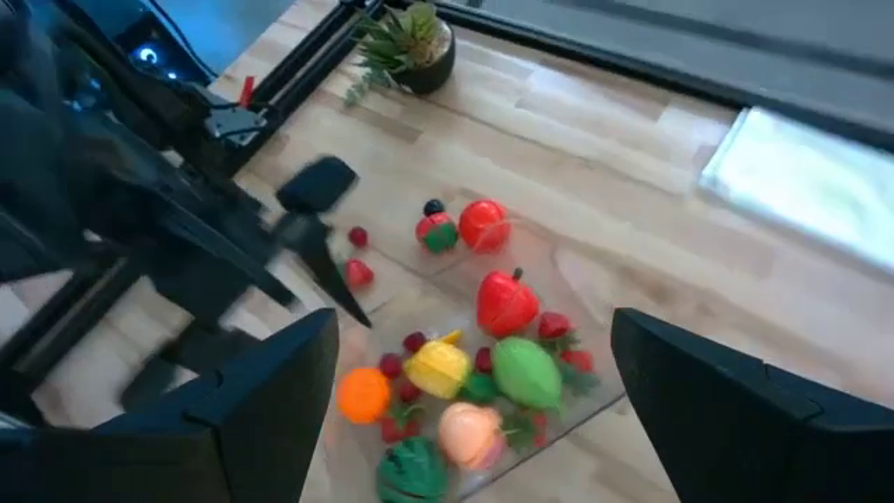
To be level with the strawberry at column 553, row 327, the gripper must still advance 0.265 m.
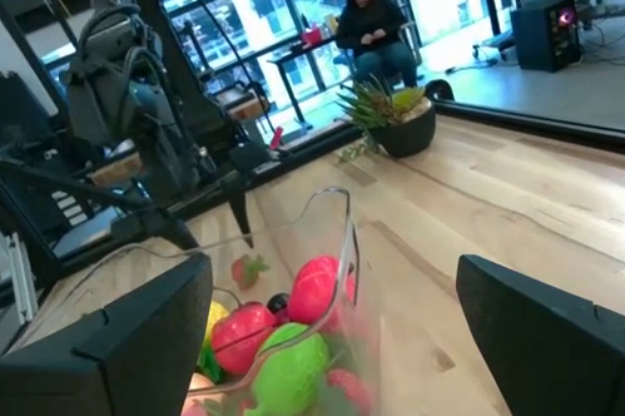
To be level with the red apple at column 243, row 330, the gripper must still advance 0.154 m.
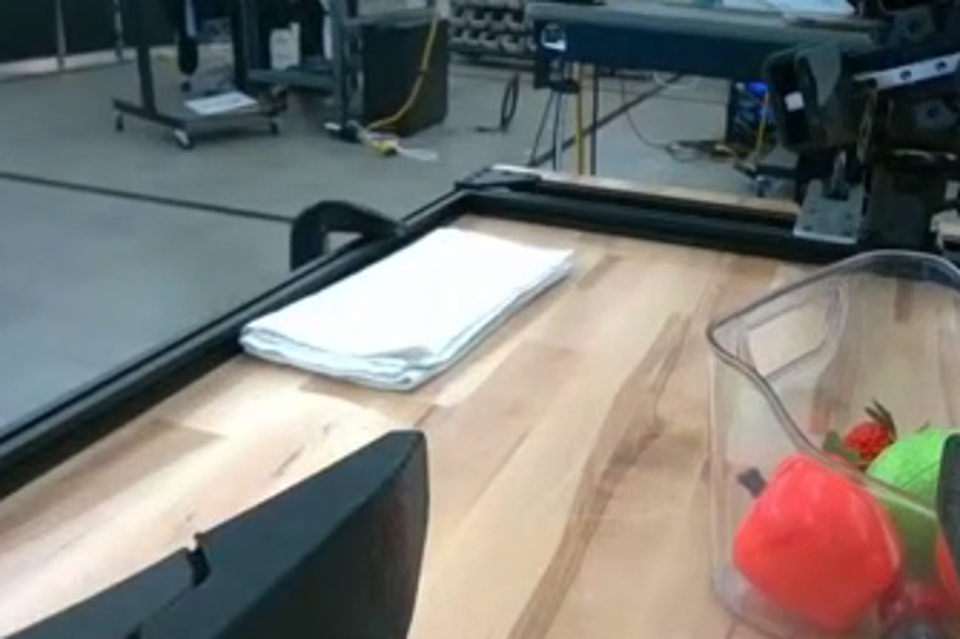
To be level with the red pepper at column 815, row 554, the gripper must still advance 0.193 m.
